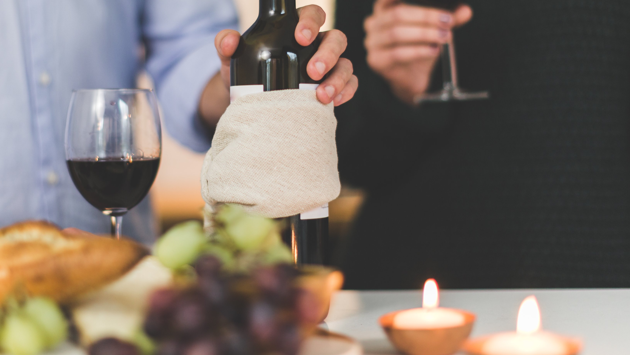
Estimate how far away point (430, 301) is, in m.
0.522
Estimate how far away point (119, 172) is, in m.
0.692
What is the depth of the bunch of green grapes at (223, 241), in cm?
47.8
